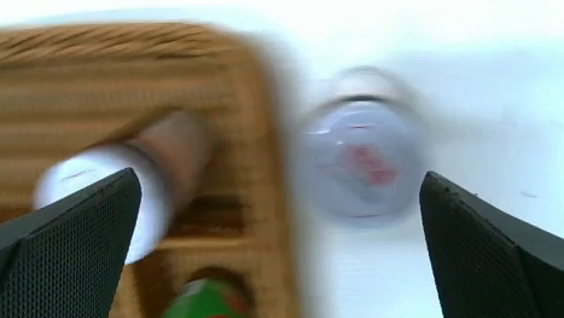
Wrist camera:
end effector lateral offset to the wicker tray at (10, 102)	Left: 0.199 metres.
lens-to-wicker tray distance	0.332 metres.
